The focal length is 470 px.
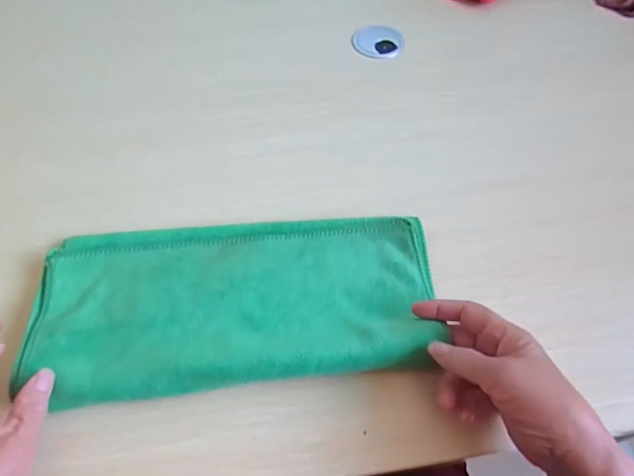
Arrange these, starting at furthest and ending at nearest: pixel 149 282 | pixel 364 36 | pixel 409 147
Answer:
pixel 364 36
pixel 409 147
pixel 149 282

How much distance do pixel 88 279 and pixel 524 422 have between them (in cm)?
36.1

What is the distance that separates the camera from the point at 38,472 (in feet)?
1.068

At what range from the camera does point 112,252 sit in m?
0.434

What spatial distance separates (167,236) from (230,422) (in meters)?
0.182

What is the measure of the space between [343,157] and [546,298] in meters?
0.251

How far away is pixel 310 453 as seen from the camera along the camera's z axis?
355mm

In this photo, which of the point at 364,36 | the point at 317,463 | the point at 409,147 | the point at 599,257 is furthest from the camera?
the point at 364,36

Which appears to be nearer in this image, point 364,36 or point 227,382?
point 227,382

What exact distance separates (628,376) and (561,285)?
92 mm

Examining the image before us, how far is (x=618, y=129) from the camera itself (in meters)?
0.550

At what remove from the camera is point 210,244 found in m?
0.437

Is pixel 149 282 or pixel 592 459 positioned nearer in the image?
pixel 592 459

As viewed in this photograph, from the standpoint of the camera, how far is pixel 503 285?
0.452m

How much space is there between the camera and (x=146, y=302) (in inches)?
15.82

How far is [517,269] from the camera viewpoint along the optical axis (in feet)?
1.509

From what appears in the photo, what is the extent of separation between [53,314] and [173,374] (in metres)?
0.121

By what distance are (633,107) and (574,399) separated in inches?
17.75

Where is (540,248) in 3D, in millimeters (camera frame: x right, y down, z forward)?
(223, 11, 470)

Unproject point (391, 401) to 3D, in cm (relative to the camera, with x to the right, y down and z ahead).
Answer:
(5.8, 12.7, 36.7)

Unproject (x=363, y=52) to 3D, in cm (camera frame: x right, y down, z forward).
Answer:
(6.3, -25.2, 64.0)

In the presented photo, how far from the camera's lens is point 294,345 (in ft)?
1.210

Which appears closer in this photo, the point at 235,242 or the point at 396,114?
the point at 235,242
